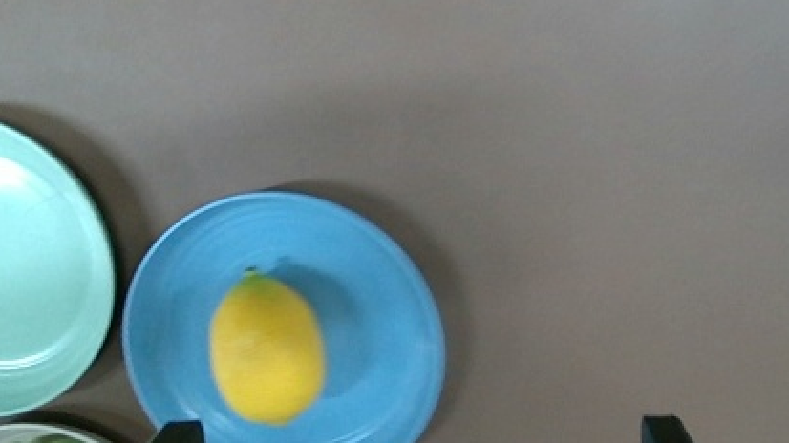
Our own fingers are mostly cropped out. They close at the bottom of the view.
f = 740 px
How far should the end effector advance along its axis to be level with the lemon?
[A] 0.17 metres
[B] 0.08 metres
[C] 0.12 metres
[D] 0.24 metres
D

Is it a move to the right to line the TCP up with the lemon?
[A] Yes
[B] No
B

